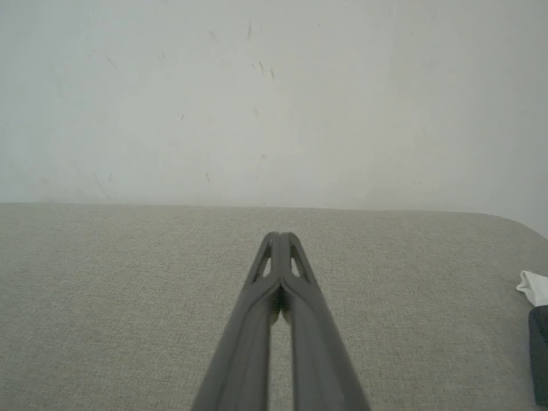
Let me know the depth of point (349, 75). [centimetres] 47.2 centimetres.
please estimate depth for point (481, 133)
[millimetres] 487 millimetres.
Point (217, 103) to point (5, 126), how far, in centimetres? 49.8 centimetres.
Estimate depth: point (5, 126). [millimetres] 612 millimetres.
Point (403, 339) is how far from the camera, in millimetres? 222 millimetres.
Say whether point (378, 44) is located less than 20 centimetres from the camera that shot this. No.
